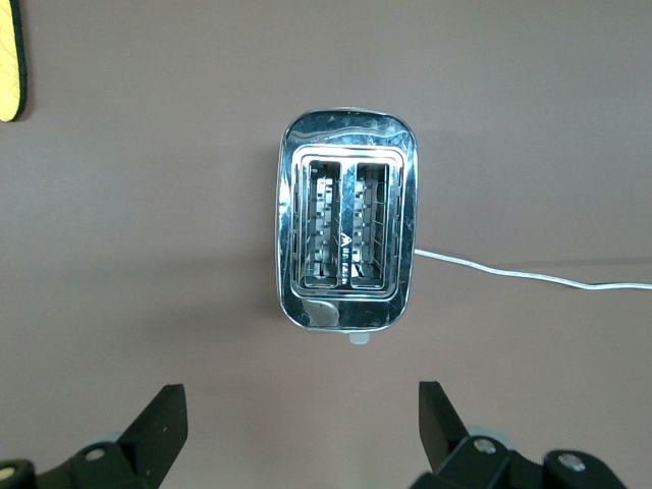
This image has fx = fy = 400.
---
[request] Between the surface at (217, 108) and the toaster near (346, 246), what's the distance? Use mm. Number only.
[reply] 309
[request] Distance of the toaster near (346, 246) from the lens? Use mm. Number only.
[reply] 445
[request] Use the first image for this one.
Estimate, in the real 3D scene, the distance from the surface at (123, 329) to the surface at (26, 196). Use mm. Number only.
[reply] 250
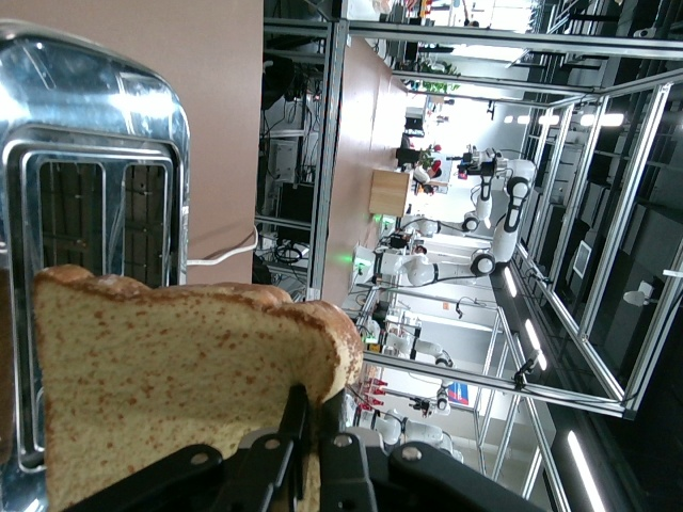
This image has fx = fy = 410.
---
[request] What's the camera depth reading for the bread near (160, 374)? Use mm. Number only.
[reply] 159
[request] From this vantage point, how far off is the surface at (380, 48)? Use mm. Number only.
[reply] 1786
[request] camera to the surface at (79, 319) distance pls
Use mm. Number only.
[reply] 159
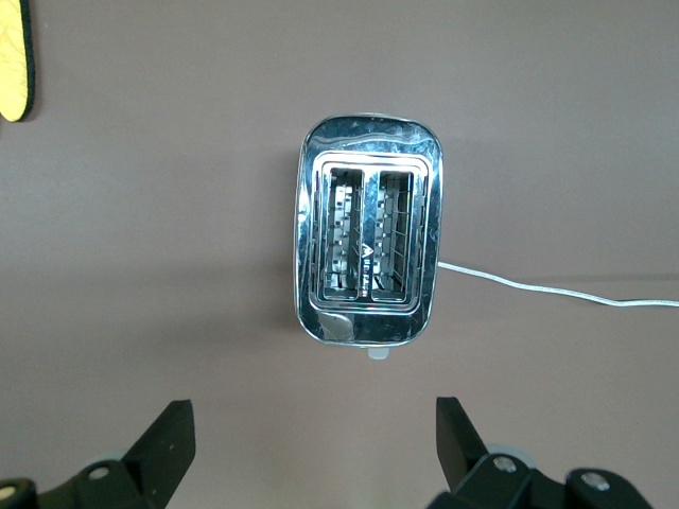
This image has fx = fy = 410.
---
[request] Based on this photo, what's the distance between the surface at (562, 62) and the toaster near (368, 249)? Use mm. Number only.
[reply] 418
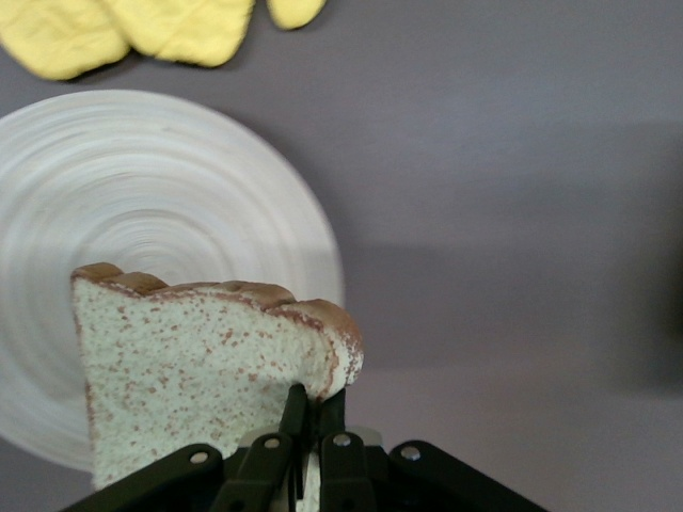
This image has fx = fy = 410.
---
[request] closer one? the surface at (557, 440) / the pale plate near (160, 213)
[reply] pale plate near (160, 213)
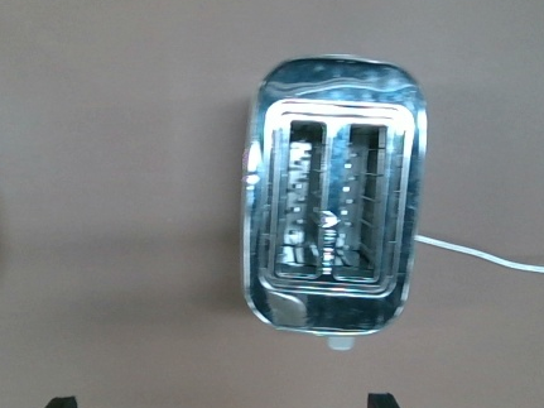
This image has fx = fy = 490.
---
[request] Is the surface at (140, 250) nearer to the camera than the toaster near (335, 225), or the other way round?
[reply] toaster near (335, 225)
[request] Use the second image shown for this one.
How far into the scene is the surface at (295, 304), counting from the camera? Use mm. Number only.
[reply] 155
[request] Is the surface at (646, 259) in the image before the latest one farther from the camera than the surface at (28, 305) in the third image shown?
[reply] No
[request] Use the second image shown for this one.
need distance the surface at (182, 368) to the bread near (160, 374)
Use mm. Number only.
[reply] 10
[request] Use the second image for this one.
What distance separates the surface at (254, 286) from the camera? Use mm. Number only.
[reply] 162
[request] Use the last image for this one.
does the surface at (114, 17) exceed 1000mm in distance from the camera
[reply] No
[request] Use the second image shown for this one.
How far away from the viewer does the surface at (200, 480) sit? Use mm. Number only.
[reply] 104
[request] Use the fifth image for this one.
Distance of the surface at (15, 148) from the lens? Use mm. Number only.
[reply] 610
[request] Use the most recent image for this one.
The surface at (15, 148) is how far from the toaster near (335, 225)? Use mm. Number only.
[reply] 427
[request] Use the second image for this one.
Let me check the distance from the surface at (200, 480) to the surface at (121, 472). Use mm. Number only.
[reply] 90
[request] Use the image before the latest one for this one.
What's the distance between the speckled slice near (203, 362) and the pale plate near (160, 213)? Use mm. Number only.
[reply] 193
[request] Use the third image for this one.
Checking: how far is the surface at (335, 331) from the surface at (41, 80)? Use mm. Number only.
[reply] 545
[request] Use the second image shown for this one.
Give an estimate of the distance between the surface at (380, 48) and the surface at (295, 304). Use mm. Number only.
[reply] 1885
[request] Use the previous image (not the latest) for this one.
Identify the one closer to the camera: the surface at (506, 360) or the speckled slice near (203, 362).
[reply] speckled slice near (203, 362)
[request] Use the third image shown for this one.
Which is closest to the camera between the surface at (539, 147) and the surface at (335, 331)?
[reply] surface at (335, 331)
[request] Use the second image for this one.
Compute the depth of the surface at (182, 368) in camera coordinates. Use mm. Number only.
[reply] 157
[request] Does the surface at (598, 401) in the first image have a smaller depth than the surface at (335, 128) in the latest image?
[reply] No
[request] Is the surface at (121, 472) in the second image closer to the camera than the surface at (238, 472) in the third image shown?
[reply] Yes
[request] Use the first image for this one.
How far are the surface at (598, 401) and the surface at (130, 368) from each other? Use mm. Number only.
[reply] 776
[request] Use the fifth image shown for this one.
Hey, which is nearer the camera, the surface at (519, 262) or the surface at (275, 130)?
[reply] surface at (275, 130)
